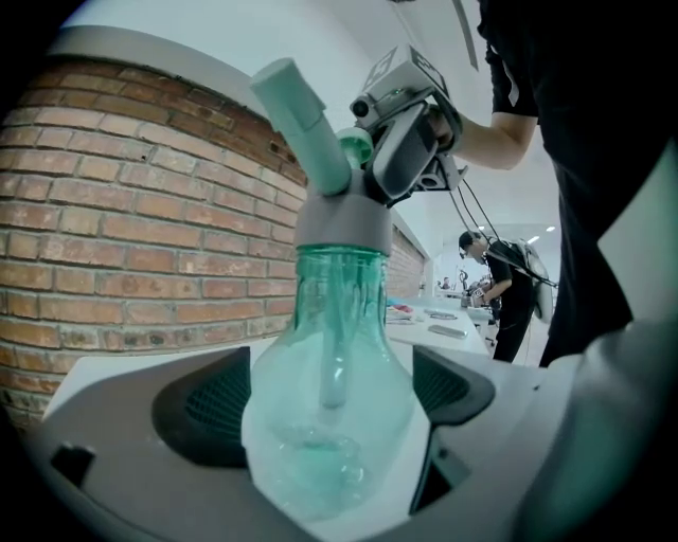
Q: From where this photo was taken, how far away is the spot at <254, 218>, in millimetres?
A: around 415 millimetres
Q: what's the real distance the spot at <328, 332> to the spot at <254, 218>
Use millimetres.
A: around 451 millimetres
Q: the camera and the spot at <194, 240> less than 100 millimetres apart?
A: no
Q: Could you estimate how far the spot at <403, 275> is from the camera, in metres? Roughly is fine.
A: around 1.69 metres
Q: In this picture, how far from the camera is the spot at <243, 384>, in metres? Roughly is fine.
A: around 0.06 metres
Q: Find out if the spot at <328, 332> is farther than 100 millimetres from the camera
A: no
